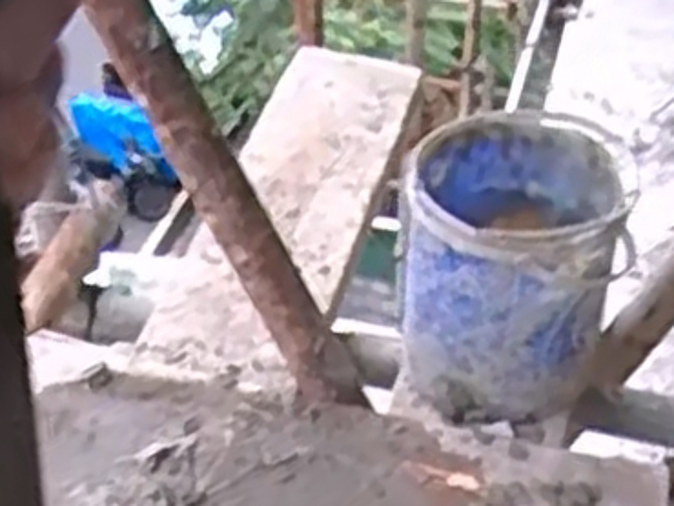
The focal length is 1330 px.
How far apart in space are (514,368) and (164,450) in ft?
0.942

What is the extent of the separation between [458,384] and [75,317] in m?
0.400

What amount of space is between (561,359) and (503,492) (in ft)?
0.390

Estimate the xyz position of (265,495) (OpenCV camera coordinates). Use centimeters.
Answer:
(-5.6, 18.9, 102.6)

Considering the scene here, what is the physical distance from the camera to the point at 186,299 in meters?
1.227

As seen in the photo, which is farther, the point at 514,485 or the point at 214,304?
the point at 214,304

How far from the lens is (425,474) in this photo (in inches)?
41.46

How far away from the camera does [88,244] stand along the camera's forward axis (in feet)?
4.261

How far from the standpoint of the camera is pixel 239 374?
1.135 meters

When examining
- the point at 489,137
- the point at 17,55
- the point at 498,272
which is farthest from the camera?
the point at 489,137

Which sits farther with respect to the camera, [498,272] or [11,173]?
[498,272]

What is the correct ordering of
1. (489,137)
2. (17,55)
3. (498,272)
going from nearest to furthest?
(17,55)
(498,272)
(489,137)

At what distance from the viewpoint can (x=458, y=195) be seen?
1.153 m

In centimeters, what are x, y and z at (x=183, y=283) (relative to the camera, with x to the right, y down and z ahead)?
(-14.5, 2.8, 124.4)

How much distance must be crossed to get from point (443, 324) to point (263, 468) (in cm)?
18.5

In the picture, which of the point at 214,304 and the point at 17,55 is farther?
the point at 214,304

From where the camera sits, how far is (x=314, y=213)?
4.350 ft

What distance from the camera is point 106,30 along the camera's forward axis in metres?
0.960

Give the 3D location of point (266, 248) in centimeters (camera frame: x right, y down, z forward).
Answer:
(-5.6, -0.4, 106.5)

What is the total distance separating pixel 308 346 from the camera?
3.570 ft

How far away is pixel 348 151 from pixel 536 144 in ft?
1.063

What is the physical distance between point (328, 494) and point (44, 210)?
481 millimetres

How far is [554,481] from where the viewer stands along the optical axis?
104.8cm
